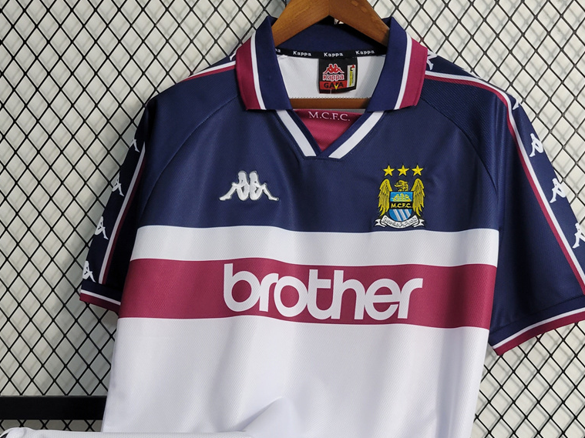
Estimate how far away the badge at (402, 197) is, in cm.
98.0
